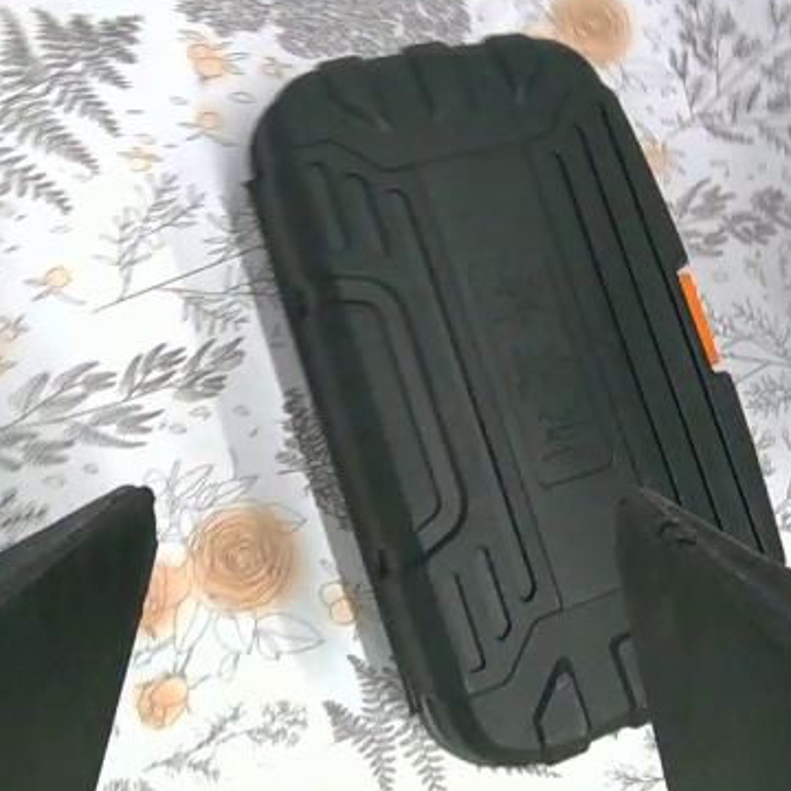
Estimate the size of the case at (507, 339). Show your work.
True span ≈ 24.1 cm
Opposite edges: (416, 49), (628, 724)
Apparent span = √((628 - 416)² + (724 - 49)²) = 708 px
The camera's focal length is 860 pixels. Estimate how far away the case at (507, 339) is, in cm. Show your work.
Depth = focal length × true span / apparent span = 860 × 24.1 / 708 = 29.3 cm
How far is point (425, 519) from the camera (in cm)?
27.1
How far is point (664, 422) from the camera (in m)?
0.294
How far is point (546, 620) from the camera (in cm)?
27.4
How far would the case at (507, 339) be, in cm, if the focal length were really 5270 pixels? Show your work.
Depth = focal length × true span / apparent span = 5270 × 24.1 / 708 = 179.4 cm
